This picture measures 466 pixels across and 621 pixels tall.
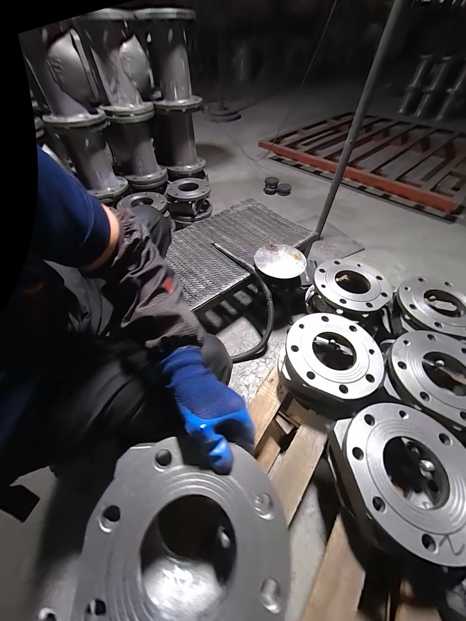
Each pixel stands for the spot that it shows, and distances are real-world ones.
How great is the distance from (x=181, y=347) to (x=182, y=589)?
0.297 meters

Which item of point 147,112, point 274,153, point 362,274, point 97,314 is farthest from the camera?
point 274,153

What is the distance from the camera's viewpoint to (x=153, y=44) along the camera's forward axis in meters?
0.759

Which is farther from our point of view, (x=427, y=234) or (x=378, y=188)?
(x=378, y=188)

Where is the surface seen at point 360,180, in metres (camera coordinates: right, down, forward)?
(0.783, -0.799, 1.355)

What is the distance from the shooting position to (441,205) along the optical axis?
4.033 feet

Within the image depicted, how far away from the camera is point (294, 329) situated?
54.4 centimetres

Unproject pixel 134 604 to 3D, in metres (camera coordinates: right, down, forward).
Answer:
(-0.092, 0.275, 0.196)

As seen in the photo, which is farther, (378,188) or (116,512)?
(378,188)

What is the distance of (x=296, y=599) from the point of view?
0.429 meters

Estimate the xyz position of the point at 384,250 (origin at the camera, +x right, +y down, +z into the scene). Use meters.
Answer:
(0.748, -0.296, 1.086)

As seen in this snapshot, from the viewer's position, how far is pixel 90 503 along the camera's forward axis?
534 millimetres

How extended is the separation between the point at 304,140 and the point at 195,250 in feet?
4.813

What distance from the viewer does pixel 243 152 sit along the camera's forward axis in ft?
5.929

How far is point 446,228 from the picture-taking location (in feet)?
3.759

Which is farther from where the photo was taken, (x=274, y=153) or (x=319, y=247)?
(x=274, y=153)

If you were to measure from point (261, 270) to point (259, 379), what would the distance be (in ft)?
1.174

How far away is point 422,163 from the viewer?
154.8cm

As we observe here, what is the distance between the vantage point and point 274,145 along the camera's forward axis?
1531 millimetres

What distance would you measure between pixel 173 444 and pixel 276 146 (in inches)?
72.87

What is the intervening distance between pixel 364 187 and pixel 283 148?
0.607 m

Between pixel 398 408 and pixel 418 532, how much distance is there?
18.2 centimetres

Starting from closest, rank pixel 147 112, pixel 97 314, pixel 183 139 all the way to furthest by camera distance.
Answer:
pixel 97 314 → pixel 147 112 → pixel 183 139
